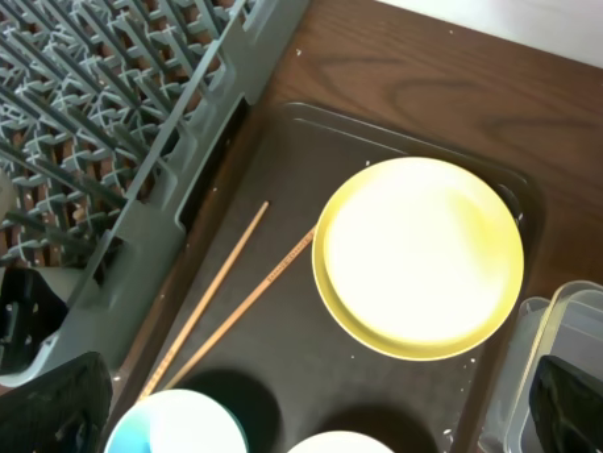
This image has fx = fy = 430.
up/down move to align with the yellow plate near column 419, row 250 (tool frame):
down 10.8 centimetres
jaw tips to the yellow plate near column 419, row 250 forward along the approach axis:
28.6 centimetres
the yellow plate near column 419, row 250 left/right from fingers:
right 9.5 centimetres
